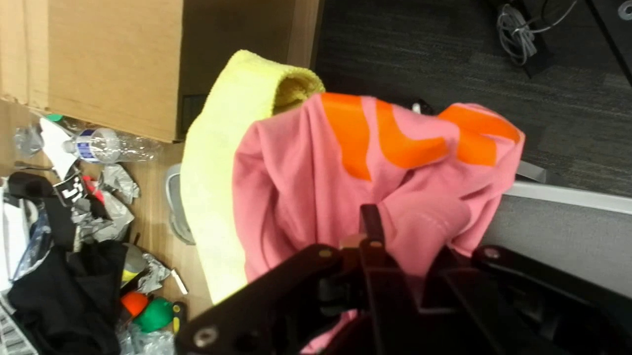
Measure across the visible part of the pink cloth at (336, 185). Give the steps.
Actual size ≈ 12.6 cm
Endpoints: (233, 188), (513, 180)
Size in the image = √((513 − 233)² + (188 − 180)²) = 280 px
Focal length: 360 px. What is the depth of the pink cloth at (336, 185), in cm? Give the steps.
Depth = focal length × actual size / size in the image = 360 × 12.6 / 280 = 16.2 cm
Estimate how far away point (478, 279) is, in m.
0.099
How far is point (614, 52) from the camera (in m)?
0.406
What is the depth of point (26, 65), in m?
0.376
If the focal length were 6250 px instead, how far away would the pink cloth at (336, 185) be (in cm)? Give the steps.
Depth = focal length × actual size / size in the image = 6250 × 12.6 / 280 = 281.2 cm
